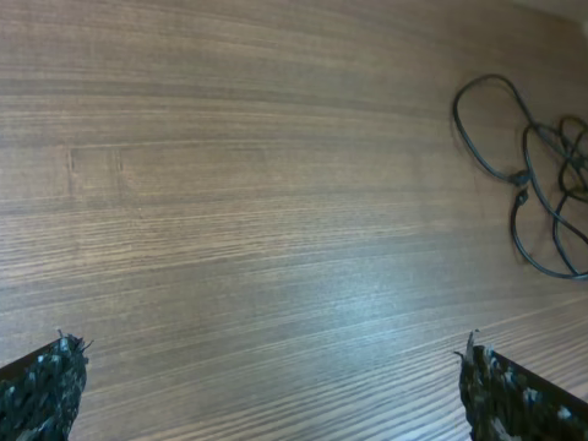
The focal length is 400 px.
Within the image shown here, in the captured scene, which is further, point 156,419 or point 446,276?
point 446,276

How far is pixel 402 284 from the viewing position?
432 millimetres

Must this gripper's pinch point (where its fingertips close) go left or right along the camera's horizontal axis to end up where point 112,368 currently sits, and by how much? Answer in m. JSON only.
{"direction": "left", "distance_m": 0.128}

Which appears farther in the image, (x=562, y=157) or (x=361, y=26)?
(x=562, y=157)

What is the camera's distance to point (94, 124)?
0.319 meters

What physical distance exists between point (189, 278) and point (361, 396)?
0.197 meters

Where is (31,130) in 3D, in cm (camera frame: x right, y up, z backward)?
(-20.1, 6.9, -29.4)

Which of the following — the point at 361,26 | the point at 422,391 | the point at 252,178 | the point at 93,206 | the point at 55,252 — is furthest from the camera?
the point at 361,26

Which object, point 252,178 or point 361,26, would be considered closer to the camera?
point 252,178

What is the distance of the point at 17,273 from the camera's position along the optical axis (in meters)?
0.268

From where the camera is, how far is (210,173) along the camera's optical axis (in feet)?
1.171

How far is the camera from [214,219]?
348mm

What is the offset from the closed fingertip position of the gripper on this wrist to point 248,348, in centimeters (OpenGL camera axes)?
(-3.4, -7.4, -23.9)

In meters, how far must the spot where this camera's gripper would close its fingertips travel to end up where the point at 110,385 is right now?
0.239

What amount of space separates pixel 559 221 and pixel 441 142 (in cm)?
24.6

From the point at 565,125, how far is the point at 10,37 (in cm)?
78.9

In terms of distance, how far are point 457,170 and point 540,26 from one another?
43.3 cm

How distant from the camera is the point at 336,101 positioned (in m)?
0.453

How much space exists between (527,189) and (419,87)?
22.5cm

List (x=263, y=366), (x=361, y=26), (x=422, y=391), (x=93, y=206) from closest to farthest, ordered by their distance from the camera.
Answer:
(x=93, y=206), (x=263, y=366), (x=422, y=391), (x=361, y=26)

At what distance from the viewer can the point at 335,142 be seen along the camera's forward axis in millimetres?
436

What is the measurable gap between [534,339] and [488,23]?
1.617ft

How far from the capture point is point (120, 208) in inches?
12.30

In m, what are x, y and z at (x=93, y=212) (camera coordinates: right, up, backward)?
(-0.156, 0.006, -0.302)

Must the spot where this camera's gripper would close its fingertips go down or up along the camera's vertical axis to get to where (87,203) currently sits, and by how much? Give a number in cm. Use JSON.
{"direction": "up", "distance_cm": 4.7}

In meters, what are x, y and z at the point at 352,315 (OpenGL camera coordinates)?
(0.056, -0.093, -0.391)

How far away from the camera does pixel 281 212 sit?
0.382m
